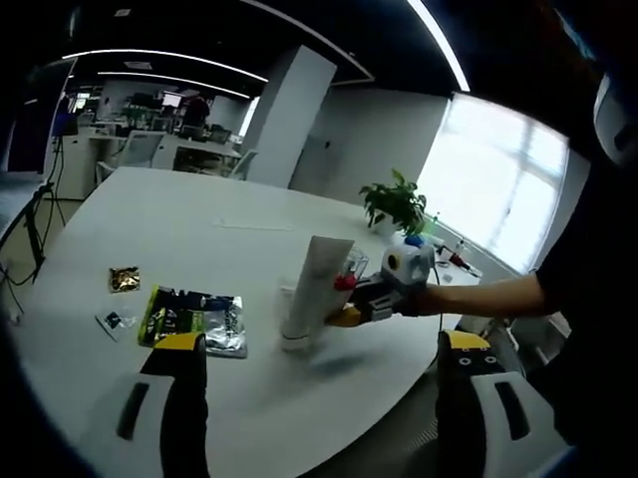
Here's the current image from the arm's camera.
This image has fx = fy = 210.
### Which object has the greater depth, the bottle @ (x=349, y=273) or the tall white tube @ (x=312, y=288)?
the bottle

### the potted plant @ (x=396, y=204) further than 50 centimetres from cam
yes

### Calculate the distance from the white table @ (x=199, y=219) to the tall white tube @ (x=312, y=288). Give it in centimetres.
around 46.6 centimetres

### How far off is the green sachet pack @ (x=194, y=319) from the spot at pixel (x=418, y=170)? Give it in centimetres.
around 279.7 centimetres

